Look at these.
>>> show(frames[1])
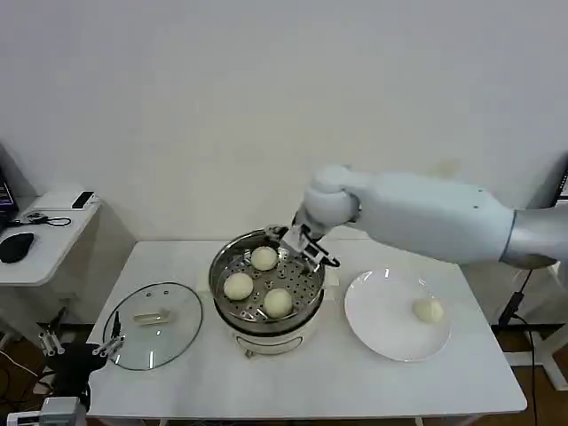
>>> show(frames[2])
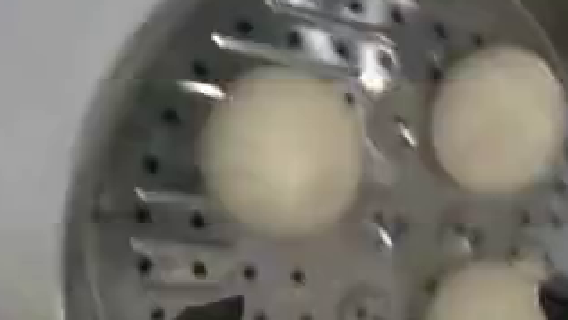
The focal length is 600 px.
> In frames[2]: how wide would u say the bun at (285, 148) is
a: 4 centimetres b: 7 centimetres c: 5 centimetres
b
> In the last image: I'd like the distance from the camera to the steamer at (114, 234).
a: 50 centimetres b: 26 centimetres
b
